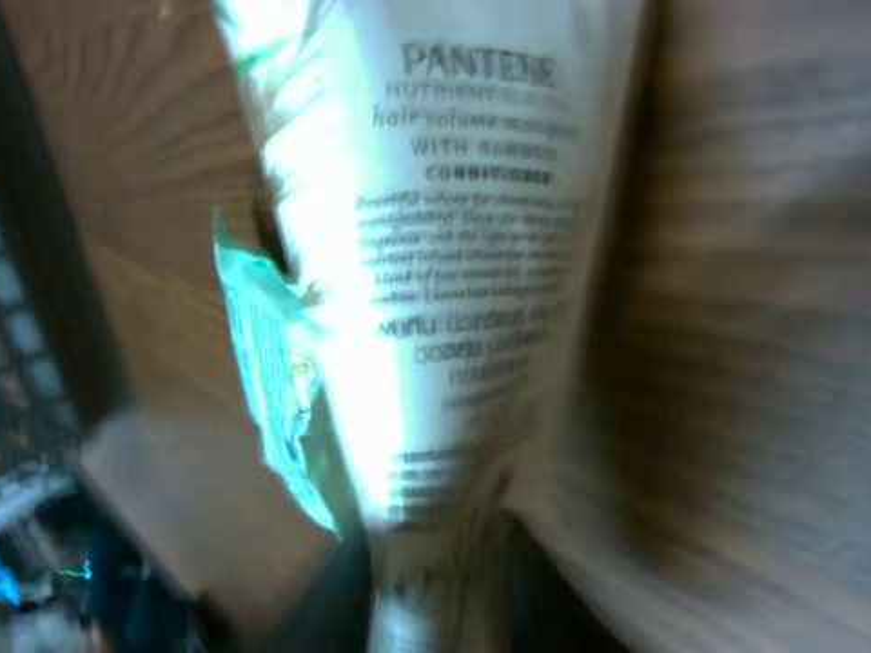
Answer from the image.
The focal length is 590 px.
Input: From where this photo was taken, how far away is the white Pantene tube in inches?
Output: 3.4 inches.
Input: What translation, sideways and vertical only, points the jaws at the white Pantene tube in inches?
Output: Right by 0.0 inches and up by 2.5 inches.
